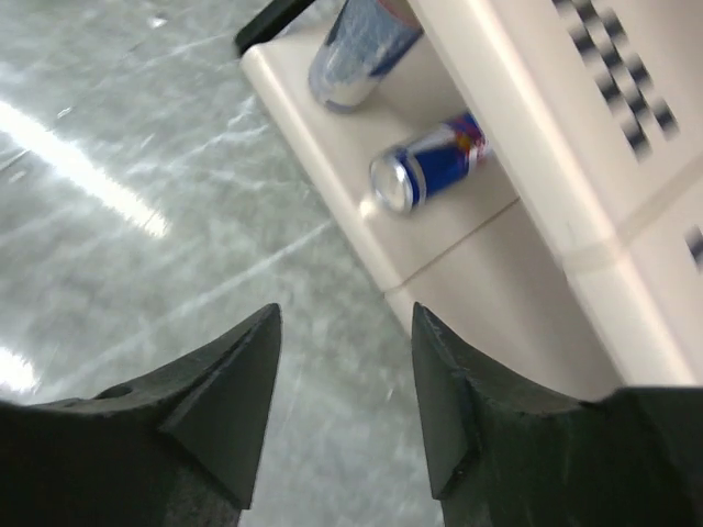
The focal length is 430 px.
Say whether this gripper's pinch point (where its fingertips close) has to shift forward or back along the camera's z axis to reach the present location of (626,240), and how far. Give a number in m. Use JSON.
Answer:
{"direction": "forward", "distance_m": 0.035}

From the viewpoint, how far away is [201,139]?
34.7 centimetres

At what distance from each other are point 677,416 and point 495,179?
1.356 feet

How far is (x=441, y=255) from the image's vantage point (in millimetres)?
388

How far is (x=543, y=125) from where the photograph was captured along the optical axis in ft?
0.59

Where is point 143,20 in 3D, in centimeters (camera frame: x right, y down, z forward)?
(-17.3, -19.3, 34.2)

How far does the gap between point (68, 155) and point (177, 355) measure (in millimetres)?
166

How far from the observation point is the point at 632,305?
0.19 metres

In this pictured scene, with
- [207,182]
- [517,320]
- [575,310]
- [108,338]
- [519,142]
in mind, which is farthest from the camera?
[575,310]

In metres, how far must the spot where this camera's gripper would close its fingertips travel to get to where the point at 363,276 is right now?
0.24

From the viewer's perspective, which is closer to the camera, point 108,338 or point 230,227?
point 108,338

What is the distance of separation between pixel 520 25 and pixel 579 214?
8.3 cm

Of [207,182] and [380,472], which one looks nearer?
[207,182]

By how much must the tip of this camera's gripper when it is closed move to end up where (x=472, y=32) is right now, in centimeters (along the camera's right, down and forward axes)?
(5.2, -11.3, 2.8)

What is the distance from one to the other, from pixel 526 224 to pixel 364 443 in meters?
0.26

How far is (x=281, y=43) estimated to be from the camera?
353 mm

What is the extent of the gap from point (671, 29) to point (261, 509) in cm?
40.5

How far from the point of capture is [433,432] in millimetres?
105

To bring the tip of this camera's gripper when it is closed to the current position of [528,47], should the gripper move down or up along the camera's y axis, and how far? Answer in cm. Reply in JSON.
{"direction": "up", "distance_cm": 10.7}

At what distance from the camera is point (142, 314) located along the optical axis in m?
0.32

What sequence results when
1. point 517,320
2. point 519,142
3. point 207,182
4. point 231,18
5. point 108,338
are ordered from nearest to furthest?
point 519,142
point 108,338
point 207,182
point 231,18
point 517,320

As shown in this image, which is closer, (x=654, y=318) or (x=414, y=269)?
(x=654, y=318)

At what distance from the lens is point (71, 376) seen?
29.7 centimetres

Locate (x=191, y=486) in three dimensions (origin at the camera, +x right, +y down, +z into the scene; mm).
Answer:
(-29, 39, 75)

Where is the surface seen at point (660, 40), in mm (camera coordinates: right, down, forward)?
(150, -110, 212)

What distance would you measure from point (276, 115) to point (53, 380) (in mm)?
257

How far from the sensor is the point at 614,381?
44.3 cm
